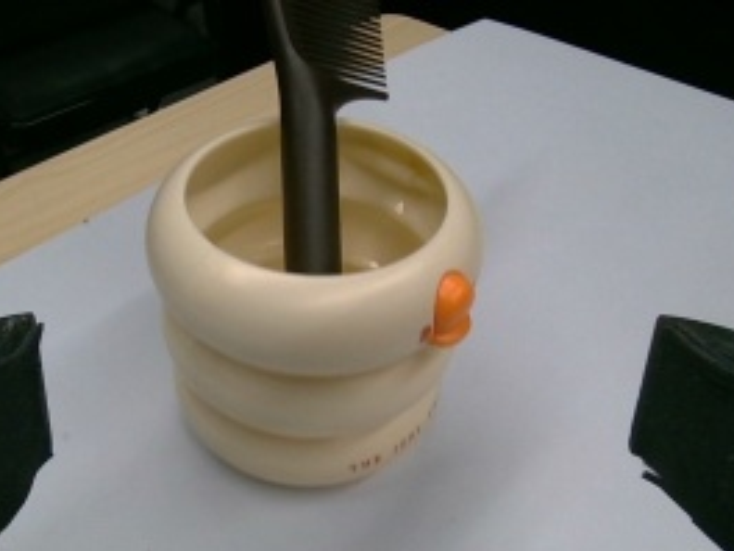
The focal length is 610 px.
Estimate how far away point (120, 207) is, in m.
0.33
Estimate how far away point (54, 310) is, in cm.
27.8
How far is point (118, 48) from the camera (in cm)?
95.3
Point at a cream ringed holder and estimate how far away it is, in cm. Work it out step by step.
Position in the image: (315, 335)
Edge pixels: (162, 303), (474, 303)
Span in pixels = 474 − 162 = 312 px
Physical span ≈ 8.7 cm
Distance = focal length × physical span / span in pixels = 610 × 8.7 / 312 = 17.0 cm
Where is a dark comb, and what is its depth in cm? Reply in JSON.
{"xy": [315, 107], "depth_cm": 18.4}
